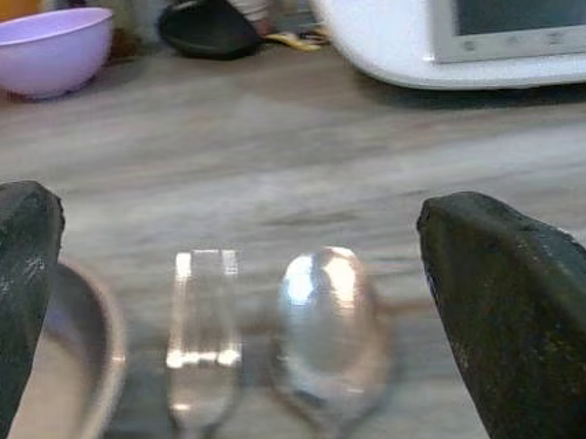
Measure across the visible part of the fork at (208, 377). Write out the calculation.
True size ≈ 2.5 cm
Edges: (169, 377), (238, 377)
Size in the image = 238 - 169 = 69 px
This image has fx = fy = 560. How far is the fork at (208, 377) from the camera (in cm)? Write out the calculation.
Depth = focal length × true size / size in the image = 560 × 2.5 / 69 = 20.3 cm
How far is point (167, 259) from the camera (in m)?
0.265
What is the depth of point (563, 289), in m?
0.066
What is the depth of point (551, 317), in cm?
6.6
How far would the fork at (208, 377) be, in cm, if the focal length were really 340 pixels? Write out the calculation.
Depth = focal length × true size / size in the image = 340 × 2.5 / 69 = 12.3 cm
